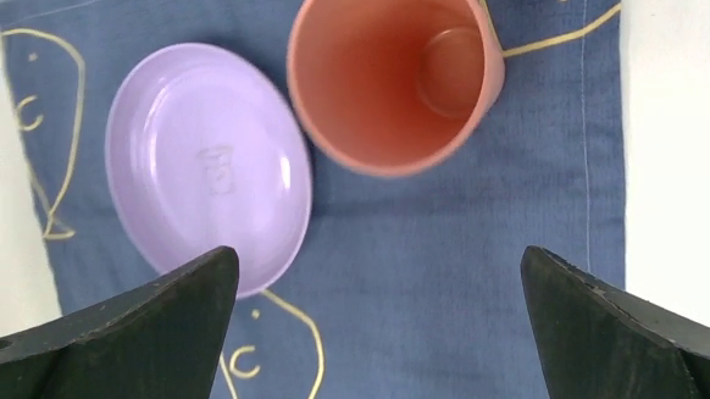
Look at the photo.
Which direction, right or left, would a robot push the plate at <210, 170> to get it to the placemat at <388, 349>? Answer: Right.
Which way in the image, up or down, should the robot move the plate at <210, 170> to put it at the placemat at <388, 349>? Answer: Down.
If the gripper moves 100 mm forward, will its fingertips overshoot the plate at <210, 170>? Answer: No.
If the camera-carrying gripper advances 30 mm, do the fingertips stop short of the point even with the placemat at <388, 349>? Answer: Yes.
